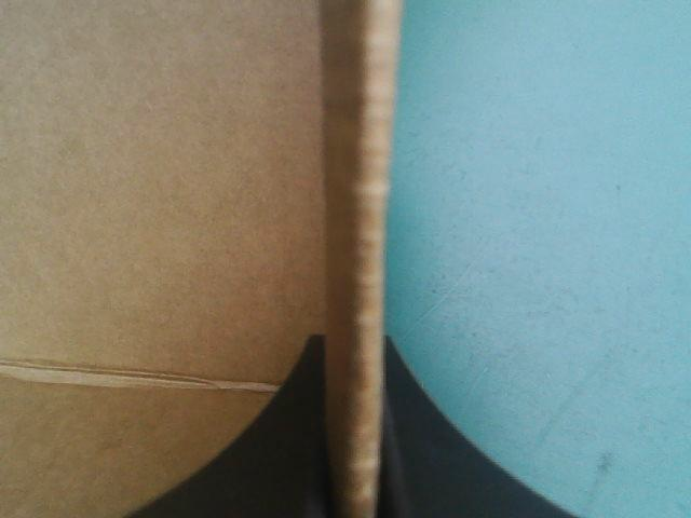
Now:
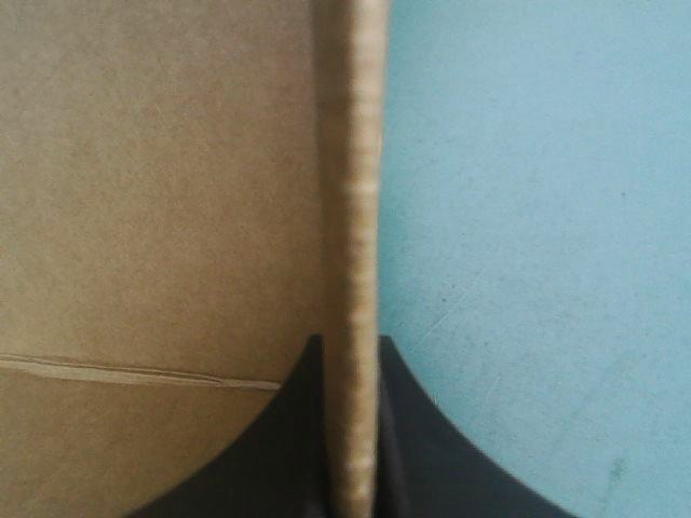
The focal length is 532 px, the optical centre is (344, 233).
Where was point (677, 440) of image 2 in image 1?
[668, 436]
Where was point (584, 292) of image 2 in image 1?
[575, 285]
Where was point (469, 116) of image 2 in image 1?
[463, 109]
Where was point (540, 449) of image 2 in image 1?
[527, 440]
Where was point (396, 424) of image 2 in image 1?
on the gripper
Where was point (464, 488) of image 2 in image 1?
on the gripper
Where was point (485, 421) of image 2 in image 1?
[472, 411]
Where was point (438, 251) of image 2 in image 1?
[430, 243]
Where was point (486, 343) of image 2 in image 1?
[475, 334]
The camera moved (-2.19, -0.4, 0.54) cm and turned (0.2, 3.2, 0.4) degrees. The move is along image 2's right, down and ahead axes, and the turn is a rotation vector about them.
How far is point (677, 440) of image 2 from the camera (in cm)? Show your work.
Match in image 1: (668, 436)
Lens distortion: small
With the camera's turn undone = (668, 436) rotated by (-0.2, -3.2, -0.4) degrees = (630, 430)
Shift in x = 630 - 677 = -47 px
Pixels from centre = 630 - 344 = 286 px
Depth = (focal length * move right - pixels from centre * move ahead) / shift = (532 * (-2.19) - 286 * 0.54) / (-47) = (-1165.08 - 154.44) / (-47) = -1319.52 / (-47) = 28.1 cm
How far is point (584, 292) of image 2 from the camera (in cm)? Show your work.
Match in image 1: (575, 285)
Lens distortion: small
With the camera's turn undone = (575, 285) rotated by (-0.2, -3.2, -0.4) degrees = (541, 284)
Shift in x = 541 - 584 = -43 px
Pixels from centre = 541 - 344 = 197 px
Depth = (focal length * move right - pixels from centre * move ahead) / shift = (532 * (-2.19) - 197 * 0.54) / (-43) = (-1165.08 - 106.38) / (-43) = -1271.46 / (-43) = 29.6 cm
